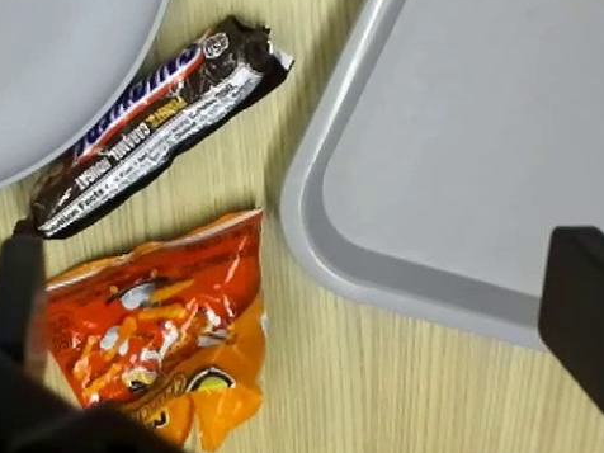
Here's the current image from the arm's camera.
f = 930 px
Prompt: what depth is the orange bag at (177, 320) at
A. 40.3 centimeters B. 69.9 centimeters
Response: A.

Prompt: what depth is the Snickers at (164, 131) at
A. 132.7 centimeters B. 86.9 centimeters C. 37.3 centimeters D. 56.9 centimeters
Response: C.

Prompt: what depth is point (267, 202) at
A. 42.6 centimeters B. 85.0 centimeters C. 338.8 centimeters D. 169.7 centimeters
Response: A.

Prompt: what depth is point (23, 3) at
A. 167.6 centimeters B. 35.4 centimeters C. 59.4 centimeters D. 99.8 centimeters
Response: B.

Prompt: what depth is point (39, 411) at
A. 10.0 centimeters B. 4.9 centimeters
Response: A.

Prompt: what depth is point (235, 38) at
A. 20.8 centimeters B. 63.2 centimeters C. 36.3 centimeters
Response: C.

